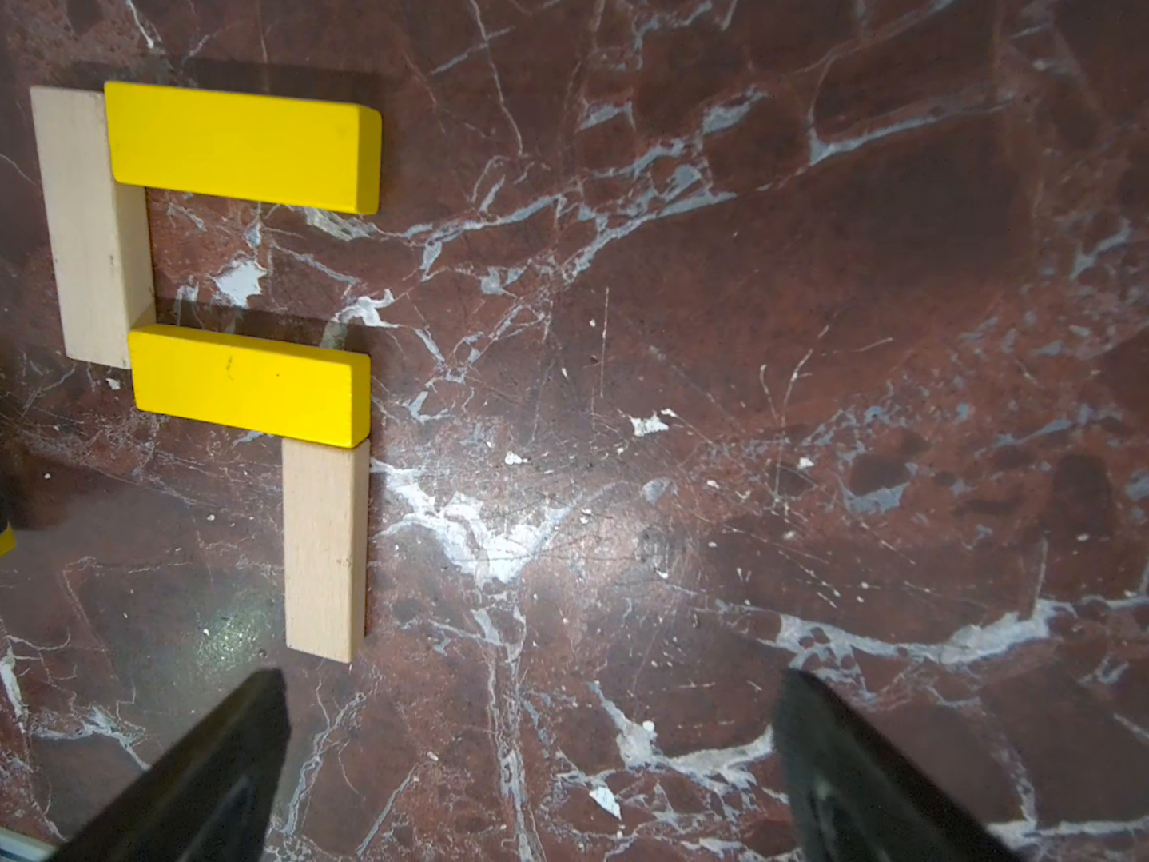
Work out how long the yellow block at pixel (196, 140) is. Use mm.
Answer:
93 mm.
